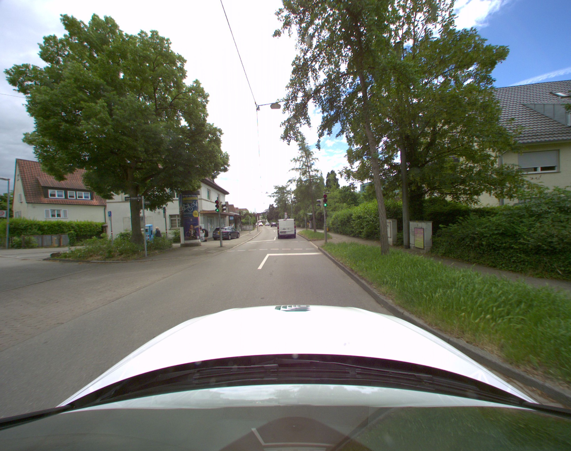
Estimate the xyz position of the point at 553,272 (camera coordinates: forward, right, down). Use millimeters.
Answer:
(5009, 6194, 1116)

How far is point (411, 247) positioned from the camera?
10.2m

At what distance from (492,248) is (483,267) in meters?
0.64

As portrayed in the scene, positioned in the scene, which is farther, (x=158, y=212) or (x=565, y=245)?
(x=158, y=212)

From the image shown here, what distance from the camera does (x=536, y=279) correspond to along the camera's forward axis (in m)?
4.97

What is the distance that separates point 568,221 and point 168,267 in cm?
1191

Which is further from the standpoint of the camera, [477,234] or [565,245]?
[477,234]

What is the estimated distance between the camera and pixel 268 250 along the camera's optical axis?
1206cm

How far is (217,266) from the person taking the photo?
26.5ft

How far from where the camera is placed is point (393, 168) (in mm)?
11241

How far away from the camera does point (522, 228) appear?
5.62m

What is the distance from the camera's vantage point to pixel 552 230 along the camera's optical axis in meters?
5.03

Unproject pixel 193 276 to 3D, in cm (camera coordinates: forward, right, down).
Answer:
(658, -295, 159)

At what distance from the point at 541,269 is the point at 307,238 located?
14318mm

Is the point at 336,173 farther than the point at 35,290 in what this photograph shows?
Yes

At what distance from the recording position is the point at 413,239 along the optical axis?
9984 millimetres

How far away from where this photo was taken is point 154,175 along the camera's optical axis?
41.0 feet

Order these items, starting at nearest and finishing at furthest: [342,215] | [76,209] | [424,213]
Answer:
1. [424,213]
2. [342,215]
3. [76,209]

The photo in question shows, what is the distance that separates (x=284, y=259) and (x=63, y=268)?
9221 millimetres

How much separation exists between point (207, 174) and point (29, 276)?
7.53 metres

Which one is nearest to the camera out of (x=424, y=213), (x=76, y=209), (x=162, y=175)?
(x=162, y=175)

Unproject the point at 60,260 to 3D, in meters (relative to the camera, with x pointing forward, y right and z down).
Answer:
(10.93, -11.71, 1.82)

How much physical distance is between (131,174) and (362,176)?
39.9 ft
